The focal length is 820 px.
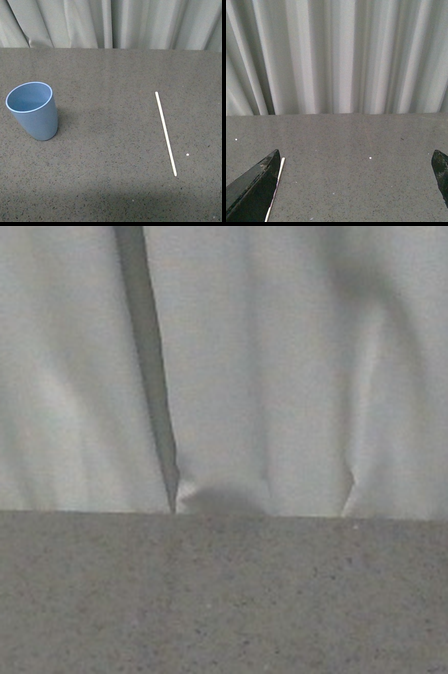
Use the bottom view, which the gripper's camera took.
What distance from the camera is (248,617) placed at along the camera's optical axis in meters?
0.556

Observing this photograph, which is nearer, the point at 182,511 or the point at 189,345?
the point at 189,345

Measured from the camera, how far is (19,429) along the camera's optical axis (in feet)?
2.063

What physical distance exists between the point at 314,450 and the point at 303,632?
156 mm

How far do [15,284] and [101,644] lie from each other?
248 millimetres

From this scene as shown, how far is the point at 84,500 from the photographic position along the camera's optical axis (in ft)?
2.171

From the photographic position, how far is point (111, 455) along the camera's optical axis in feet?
2.086

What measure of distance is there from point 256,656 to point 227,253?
0.865 feet

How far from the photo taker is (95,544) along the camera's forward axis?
0.632m

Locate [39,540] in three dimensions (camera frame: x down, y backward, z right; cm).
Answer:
(7.0, -63.5, -14.2)

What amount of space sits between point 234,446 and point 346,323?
121 millimetres

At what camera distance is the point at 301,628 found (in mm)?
546

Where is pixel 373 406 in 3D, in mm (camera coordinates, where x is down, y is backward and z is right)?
(-31, -618, 112)

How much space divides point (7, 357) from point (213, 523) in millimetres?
201

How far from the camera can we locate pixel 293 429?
2.069 ft

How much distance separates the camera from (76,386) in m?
0.608

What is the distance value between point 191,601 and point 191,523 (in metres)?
0.102

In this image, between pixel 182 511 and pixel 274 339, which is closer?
pixel 274 339

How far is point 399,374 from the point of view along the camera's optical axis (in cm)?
60.3

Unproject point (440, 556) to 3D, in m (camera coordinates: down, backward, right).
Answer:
(0.084, -0.634, 0.171)
